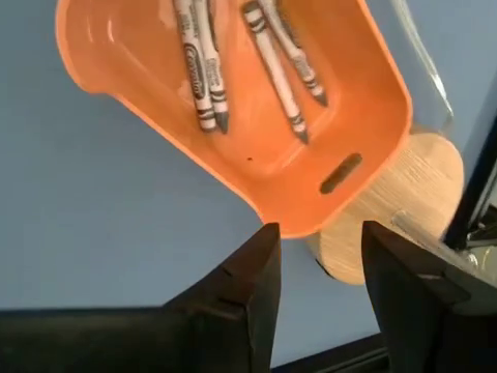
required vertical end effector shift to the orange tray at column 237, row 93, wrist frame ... 3.7 cm up.
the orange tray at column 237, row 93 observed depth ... 19.6 cm.
